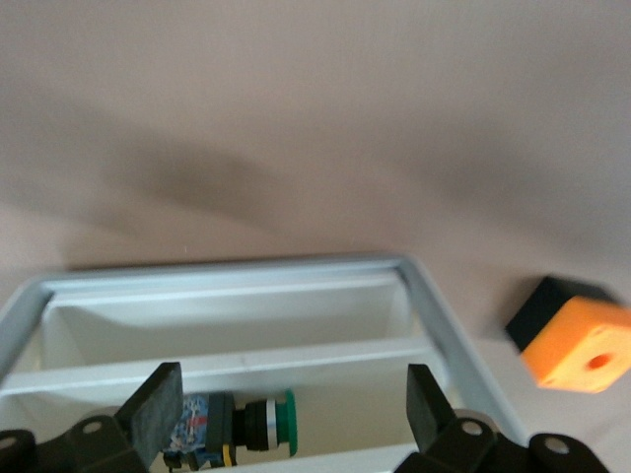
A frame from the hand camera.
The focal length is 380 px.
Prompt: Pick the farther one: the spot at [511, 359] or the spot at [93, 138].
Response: spot at [511, 359]

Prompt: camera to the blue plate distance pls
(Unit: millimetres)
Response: blue plate not visible

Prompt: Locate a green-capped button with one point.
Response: [238, 427]

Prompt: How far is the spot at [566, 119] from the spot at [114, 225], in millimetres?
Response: 318

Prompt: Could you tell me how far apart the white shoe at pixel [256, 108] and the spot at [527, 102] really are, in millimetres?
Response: can't see any white shoe

